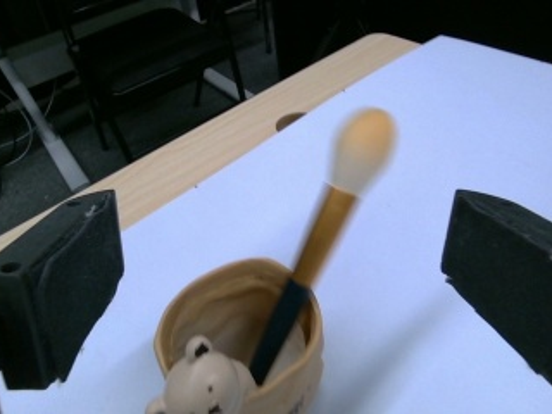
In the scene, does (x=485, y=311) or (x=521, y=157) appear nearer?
(x=485, y=311)

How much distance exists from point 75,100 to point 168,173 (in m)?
1.559

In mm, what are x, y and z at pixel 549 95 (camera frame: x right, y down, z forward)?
(279, -114, 394)

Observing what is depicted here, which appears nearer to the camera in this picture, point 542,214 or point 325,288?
point 325,288

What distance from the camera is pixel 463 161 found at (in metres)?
0.337

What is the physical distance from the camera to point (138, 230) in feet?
0.995

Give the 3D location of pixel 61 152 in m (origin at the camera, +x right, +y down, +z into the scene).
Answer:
(-0.812, -0.206, 1.369)

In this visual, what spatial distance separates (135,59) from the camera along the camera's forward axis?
38.21 inches

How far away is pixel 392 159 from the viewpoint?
0.343 m

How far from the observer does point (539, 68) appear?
43.2 cm

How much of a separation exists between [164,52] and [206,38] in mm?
124

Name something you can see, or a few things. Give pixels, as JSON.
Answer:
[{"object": "stick", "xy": [323, 242]}]

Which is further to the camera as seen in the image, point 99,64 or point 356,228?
point 99,64

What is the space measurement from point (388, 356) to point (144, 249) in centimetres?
19.1

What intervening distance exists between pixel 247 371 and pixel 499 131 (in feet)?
1.092

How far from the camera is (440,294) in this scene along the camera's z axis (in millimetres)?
253

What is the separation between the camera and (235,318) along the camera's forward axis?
0.208m

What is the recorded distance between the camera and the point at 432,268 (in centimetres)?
26.6
